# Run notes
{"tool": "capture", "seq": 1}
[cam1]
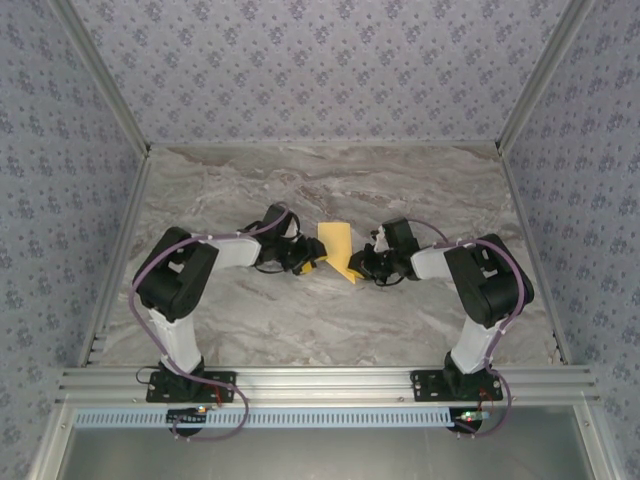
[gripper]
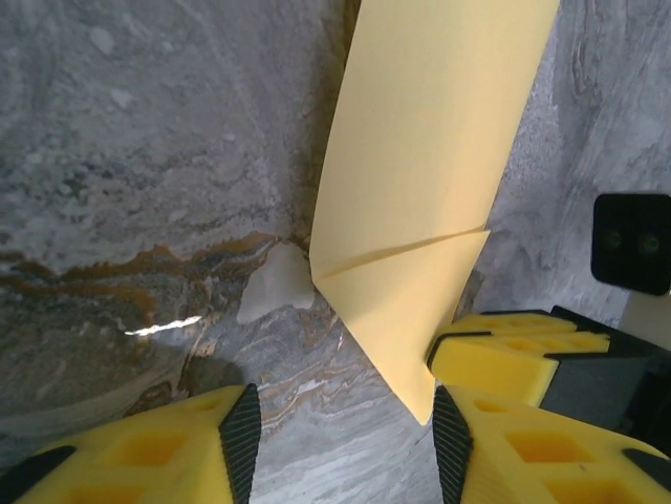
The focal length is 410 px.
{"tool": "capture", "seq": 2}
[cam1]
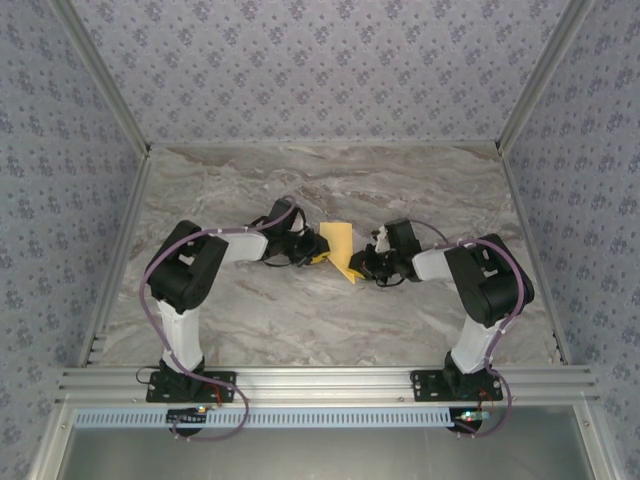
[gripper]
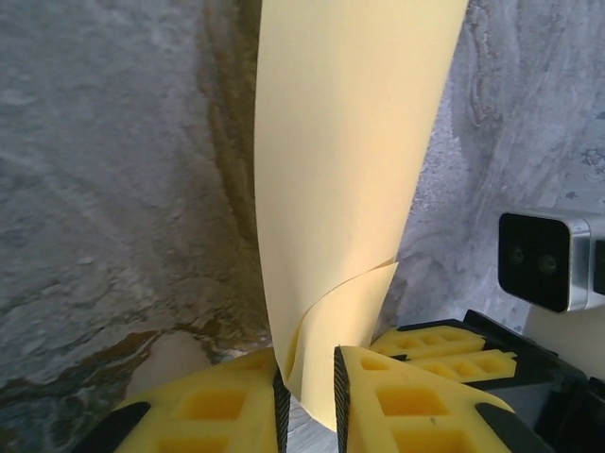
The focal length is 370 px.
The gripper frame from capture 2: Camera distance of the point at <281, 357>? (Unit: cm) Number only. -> 8.1
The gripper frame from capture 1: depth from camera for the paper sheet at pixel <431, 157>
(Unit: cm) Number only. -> 11.1
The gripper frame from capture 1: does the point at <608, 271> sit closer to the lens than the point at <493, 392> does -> no
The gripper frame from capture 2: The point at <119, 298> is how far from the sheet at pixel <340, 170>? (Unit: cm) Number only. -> 6.0
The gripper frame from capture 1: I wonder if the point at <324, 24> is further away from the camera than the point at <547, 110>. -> no
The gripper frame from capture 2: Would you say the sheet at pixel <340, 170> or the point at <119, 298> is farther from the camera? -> sheet at pixel <340, 170>
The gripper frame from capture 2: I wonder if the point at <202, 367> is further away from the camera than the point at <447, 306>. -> no
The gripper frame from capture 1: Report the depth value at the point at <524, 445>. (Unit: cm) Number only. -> 7.1
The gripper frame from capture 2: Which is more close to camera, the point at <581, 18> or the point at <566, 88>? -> point at <581, 18>
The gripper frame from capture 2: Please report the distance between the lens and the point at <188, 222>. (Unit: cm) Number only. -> 7.2
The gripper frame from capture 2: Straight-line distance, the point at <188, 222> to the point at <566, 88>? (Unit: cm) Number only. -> 36.5
